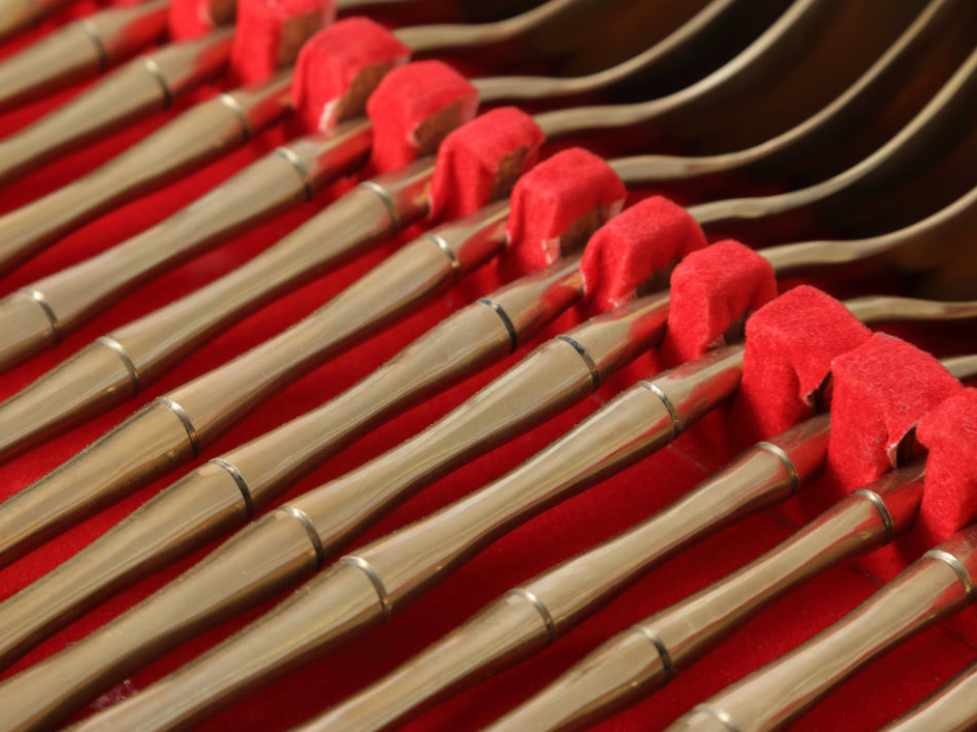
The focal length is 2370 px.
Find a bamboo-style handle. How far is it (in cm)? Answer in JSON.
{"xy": [17, 431], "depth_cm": 27.9}
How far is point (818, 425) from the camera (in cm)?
28.0
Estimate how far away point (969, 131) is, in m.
0.322
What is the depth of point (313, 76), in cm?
32.3
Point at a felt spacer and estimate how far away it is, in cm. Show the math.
Location: (881, 405)
Opposite edges: (835, 482), (912, 345)
Apparent size = √((912 − 835)² + (482 − 345)²) = 157 px
True size ≈ 1.8 cm
Depth = focal length × true size ÷ apparent size = 2370 × 1.8 ÷ 157 = 27.2 cm
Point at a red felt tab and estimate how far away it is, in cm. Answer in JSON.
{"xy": [969, 458], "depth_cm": 26.5}
